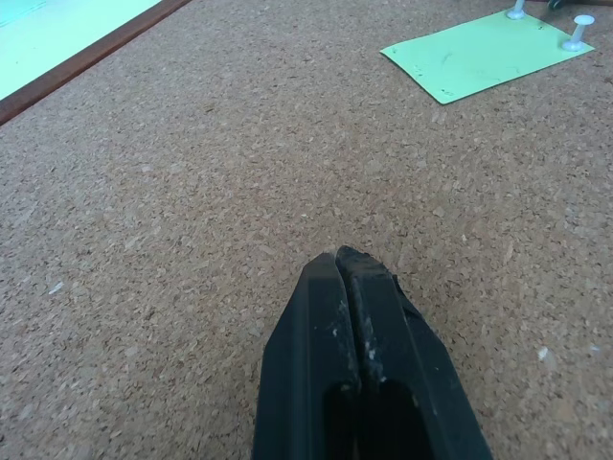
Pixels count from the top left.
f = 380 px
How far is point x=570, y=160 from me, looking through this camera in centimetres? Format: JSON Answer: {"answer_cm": 11.9}
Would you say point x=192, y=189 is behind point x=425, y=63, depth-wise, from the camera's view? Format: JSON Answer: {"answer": false}
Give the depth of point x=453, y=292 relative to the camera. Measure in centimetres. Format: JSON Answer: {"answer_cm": 9.8}
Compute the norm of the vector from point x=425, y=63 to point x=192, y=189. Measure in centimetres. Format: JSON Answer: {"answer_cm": 11.5}
